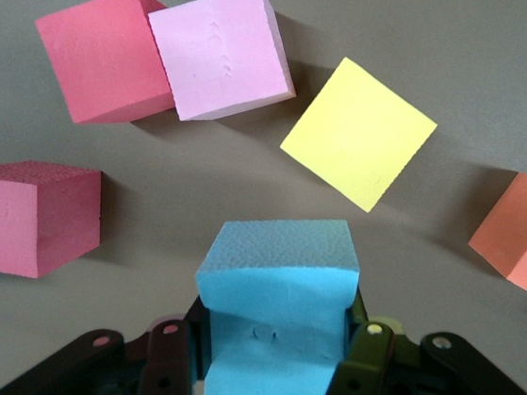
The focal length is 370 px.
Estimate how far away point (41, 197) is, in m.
0.22
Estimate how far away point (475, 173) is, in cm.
25.6
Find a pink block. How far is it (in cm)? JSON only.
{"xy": [49, 201], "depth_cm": 22.5}
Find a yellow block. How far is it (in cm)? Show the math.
Pixel: (359, 133)
Edges: (313, 102), (401, 168)
Size in the image = √((401 − 313)² + (168 − 102)²) = 110 px
Physical size ≈ 5.9 cm
Depth = focal length × physical size ÷ size in the image = 370 × 5.9 ÷ 110 = 19.8 cm
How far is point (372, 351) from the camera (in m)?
0.10
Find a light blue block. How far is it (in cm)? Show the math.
Pixel: (277, 281)
Edges: (207, 307), (347, 307)
Size in the image = 347 − 207 = 140 px
Physical size ≈ 5.0 cm
Depth = focal length × physical size ÷ size in the image = 370 × 5.0 ÷ 140 = 13.2 cm
